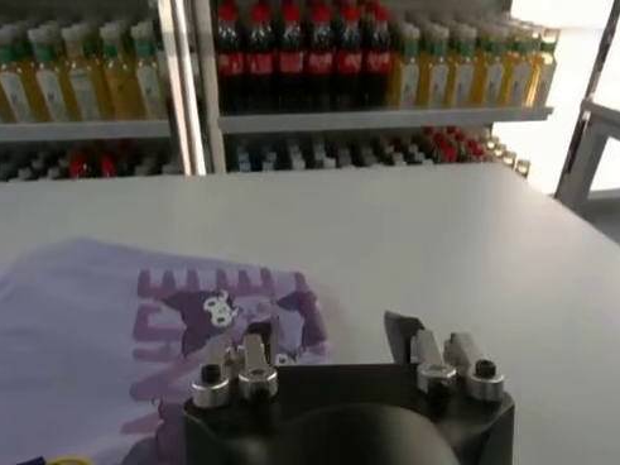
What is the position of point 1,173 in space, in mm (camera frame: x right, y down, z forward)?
(-813, -155, 1111)

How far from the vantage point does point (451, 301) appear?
31.3 cm

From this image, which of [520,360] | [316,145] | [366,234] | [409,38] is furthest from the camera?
[316,145]

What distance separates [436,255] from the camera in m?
0.37

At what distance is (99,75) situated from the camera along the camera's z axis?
3.161 feet

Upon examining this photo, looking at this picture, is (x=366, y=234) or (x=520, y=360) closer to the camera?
(x=520, y=360)

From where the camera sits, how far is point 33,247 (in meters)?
0.38

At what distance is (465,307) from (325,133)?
1.06 m

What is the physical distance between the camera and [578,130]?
3.308 ft

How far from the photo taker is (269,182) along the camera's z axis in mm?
502

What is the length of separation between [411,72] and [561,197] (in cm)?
50.9

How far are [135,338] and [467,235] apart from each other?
30.2cm

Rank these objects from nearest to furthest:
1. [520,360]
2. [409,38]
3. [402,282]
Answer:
[520,360] → [402,282] → [409,38]

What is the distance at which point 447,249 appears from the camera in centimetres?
37.5

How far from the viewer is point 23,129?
96.7 cm

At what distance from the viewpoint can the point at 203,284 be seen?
295 mm

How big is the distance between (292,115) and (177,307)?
80.7 cm

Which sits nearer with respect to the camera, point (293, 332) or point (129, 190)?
point (293, 332)

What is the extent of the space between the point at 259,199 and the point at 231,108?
639 mm

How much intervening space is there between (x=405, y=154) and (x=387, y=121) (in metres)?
0.19

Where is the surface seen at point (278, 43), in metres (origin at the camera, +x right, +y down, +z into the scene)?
(-0.074, -0.447, 0.982)

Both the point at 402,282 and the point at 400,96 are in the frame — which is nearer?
the point at 402,282

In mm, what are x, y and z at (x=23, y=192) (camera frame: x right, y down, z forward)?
(-325, -45, 477)
